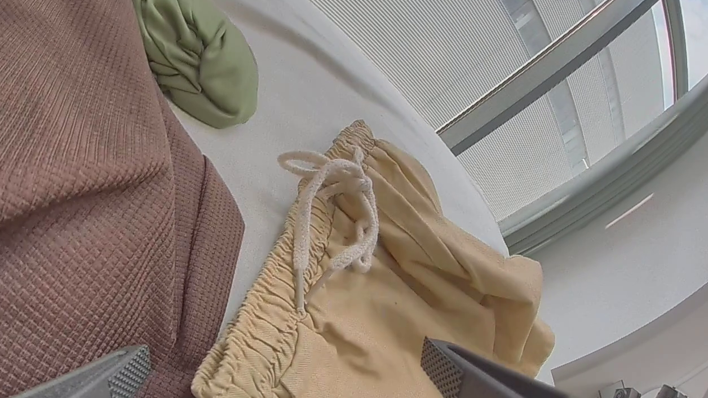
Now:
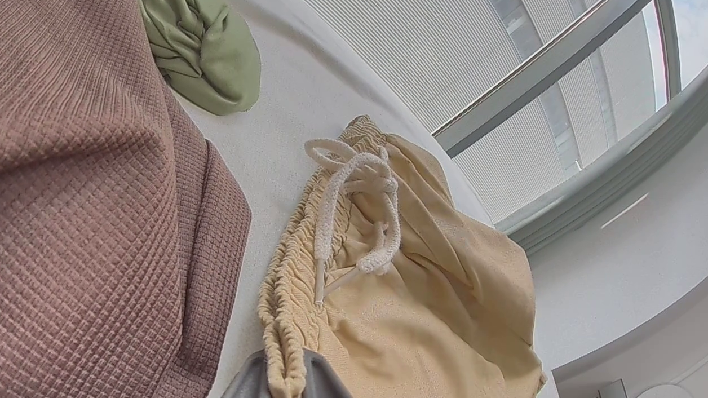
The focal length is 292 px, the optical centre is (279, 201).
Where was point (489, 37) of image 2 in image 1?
[496, 32]
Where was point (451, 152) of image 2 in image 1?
[456, 149]
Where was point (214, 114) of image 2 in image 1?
[213, 127]
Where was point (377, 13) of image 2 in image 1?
[383, 10]
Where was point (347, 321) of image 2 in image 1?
[332, 323]
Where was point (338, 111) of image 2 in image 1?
[337, 116]
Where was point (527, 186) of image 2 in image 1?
[533, 185]
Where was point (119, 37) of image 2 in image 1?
[120, 66]
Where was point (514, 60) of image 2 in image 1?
[522, 55]
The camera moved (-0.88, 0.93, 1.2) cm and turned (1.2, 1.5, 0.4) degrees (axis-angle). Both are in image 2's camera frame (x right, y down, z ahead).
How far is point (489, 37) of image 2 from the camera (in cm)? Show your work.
In image 1: (496, 32)
Lens distortion: too large to triangulate
Depth by eye ~ 98.8 cm
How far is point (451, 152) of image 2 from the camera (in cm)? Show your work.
In image 1: (456, 149)
Lens distortion: too large to triangulate
Depth by eye ~ 127.7 cm
